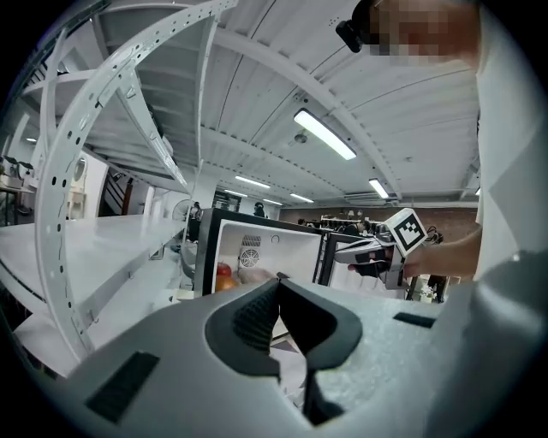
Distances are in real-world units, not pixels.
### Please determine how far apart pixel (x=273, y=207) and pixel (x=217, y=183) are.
2.46 metres.

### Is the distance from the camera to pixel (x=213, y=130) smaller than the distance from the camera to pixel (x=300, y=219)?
Yes.

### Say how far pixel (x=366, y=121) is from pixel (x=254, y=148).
2.25 metres.

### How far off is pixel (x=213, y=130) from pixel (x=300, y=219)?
4.23 metres.

